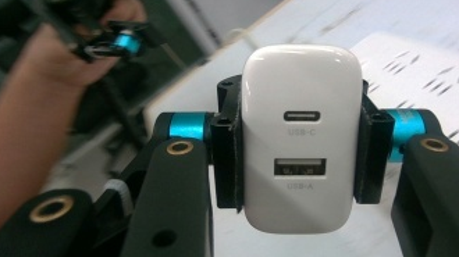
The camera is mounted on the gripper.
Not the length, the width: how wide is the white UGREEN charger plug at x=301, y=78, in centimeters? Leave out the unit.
3.4

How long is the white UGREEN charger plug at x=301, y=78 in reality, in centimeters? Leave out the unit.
5.8

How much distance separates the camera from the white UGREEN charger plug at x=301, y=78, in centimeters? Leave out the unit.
8.7

